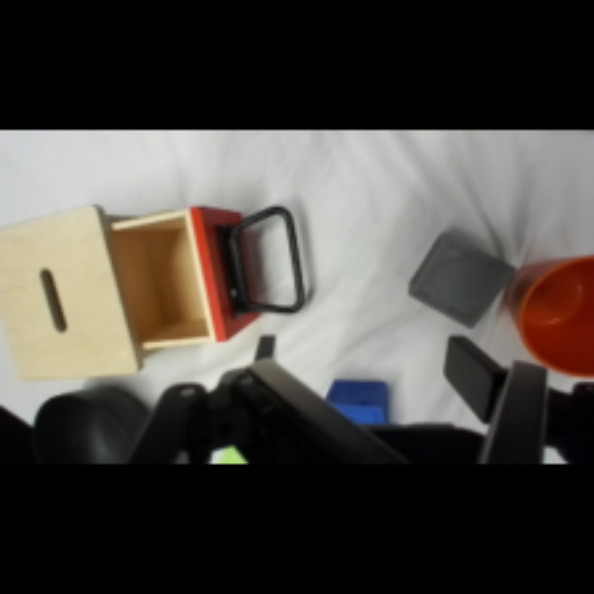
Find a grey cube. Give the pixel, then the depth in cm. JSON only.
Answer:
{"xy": [457, 277], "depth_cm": 26.6}

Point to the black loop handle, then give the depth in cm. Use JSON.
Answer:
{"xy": [269, 258], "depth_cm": 34.3}

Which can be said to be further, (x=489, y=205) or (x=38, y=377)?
(x=38, y=377)

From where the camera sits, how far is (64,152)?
1.308 feet

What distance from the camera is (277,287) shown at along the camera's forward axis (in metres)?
0.346

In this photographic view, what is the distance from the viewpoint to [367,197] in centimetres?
30.3

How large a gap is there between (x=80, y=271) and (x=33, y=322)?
0.290 feet

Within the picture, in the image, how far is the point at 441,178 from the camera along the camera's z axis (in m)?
0.282

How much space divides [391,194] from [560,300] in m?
0.175

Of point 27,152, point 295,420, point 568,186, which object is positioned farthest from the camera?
point 27,152

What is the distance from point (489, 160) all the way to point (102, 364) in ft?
1.290

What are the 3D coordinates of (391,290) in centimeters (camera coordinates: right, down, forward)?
(9.0, -1.0, 31.1)

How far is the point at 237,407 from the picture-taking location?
0.337ft

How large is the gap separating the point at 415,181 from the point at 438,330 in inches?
5.50

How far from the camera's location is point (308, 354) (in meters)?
0.349

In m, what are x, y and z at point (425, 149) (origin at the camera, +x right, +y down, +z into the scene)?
(0.113, -0.134, 0.283)

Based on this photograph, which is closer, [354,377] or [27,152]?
[354,377]

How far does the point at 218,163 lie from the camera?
0.341m

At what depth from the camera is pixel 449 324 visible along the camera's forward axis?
302 millimetres

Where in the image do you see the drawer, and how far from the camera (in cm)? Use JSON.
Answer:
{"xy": [178, 282], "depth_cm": 37.7}

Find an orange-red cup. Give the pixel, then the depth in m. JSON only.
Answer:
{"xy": [558, 316], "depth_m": 0.282}

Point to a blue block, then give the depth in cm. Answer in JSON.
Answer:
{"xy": [356, 399], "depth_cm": 30.8}
